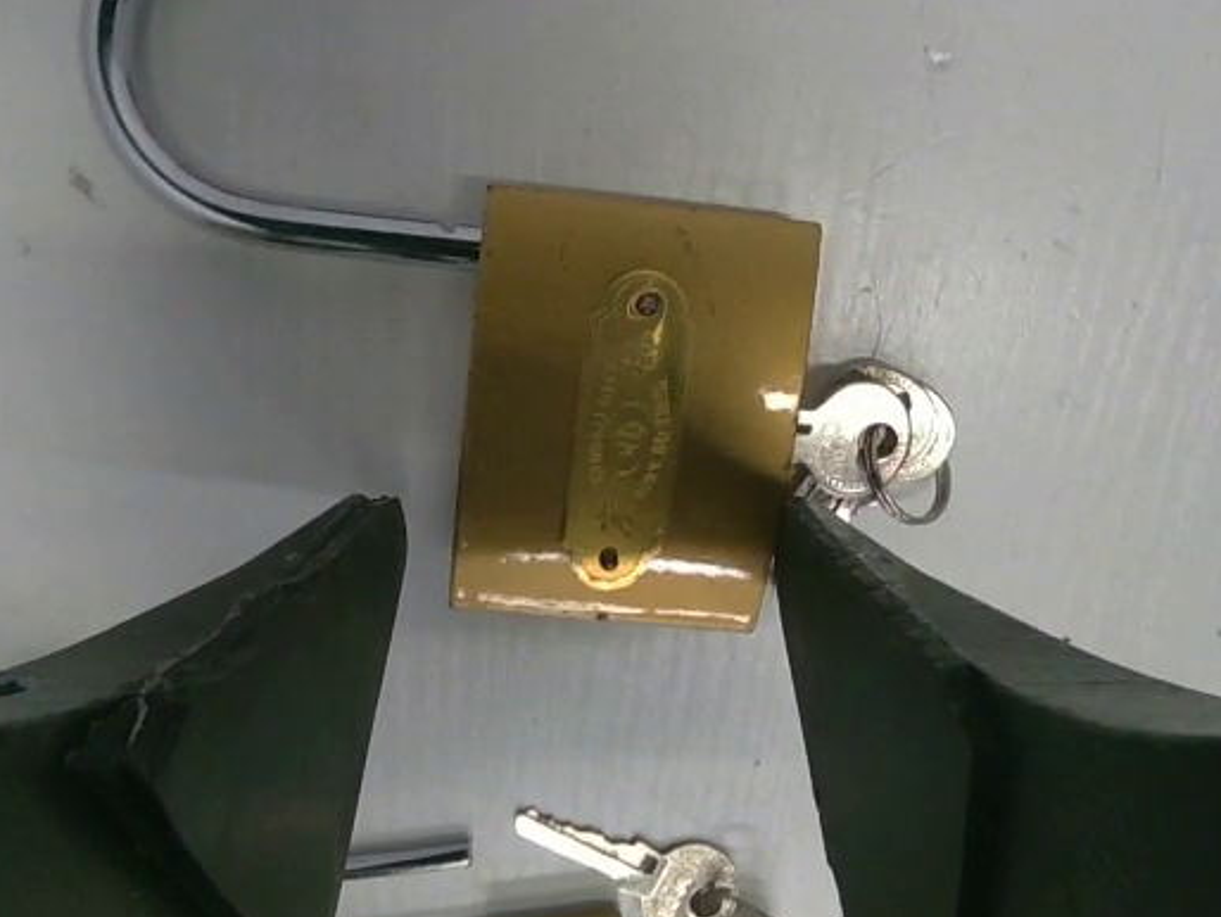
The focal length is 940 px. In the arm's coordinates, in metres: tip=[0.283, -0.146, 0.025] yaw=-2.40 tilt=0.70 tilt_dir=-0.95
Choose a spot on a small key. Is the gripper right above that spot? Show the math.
Small key: pixel (685, 882)
Going straight down, the gripper lands at: (583, 516)
Error right in the picture: about 0.020 m
Error up in the picture: about -0.074 m
Picture right, in the arm's axes = (cos(yaw), sin(yaw)) = (cos(-2.40), sin(-2.40)) = (-0.737, -0.675)
Picture up, in the arm's axes = (-sin(yaw), cos(yaw)) = (0.675, -0.737)
Move = error right * picture right + error up * picture up = 0.020 * (-0.737, -0.675) + (-0.074) * (0.675, -0.737) = (-0.065, 0.041) m
New position = tip + move = (0.283, -0.146) + (-0.065, 0.041) = (0.218, -0.105) m
Length of the move = sqrt((-0.065)^2 + 0.041^2) = 0.077 m
Lined up (within 0.02 m)? 0.077 >= 0.02, so no
